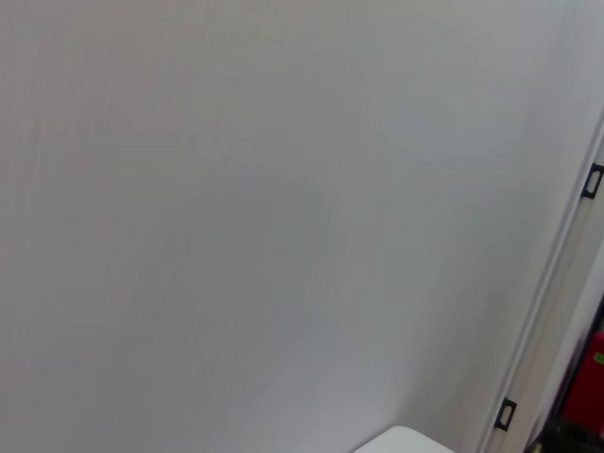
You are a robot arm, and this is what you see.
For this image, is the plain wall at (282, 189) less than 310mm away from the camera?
No.

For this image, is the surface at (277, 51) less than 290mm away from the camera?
No.

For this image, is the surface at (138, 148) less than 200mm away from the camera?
No.

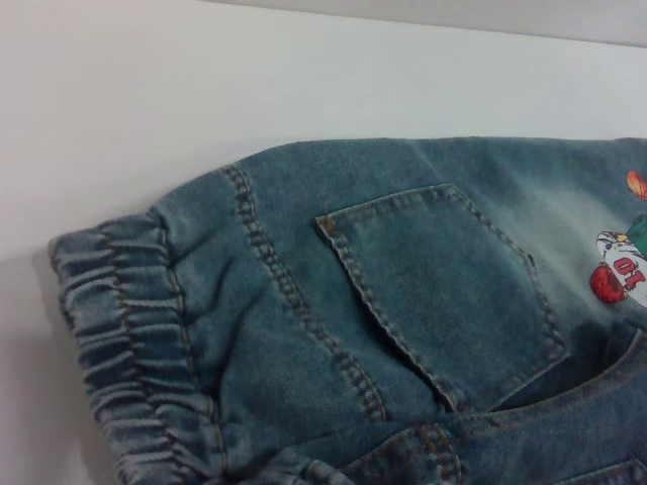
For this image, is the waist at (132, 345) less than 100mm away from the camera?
No.

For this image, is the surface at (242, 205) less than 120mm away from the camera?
No.

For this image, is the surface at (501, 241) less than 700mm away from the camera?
Yes.

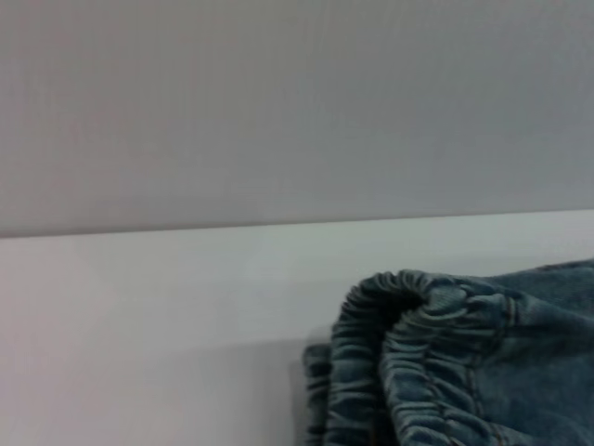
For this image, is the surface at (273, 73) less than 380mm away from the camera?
Yes.

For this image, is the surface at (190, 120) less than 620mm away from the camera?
Yes.

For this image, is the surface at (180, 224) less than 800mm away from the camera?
Yes.

